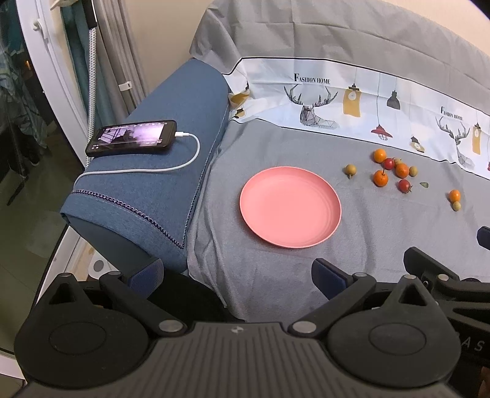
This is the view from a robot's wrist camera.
A hand sweeping in sideways from the left side of the frame would come level with which one first, the orange fruit at (402, 170) or the black phone at (143, 137)?
A: the orange fruit
B: the black phone
Answer: B
To shrink the gap between the black phone at (143, 137) and the orange fruit at (402, 170), which way in the picture should the black phone at (143, 137) be slid, left or right?
A: left
B: right
Answer: B
